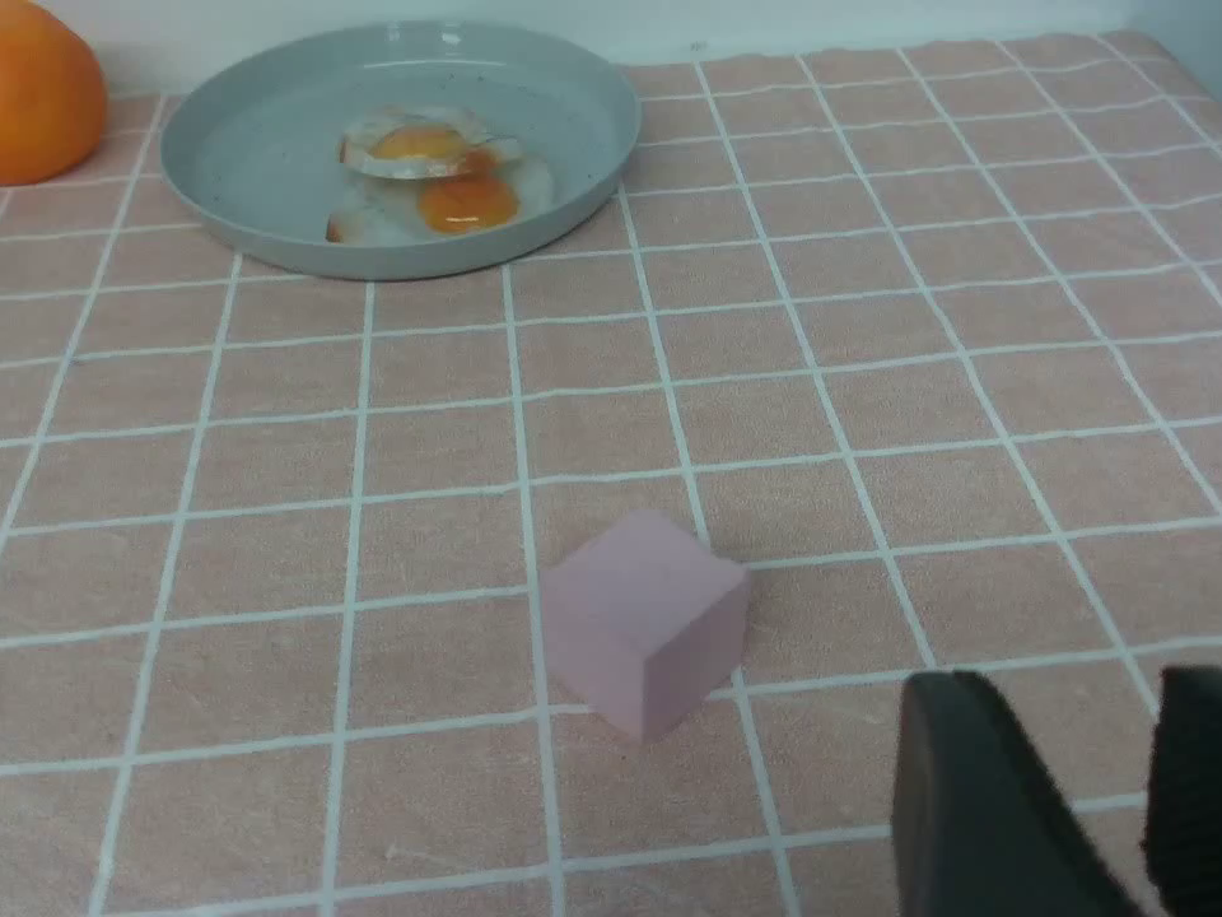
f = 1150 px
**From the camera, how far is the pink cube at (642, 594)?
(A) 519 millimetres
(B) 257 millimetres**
B

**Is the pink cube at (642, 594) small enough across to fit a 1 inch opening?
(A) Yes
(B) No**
B

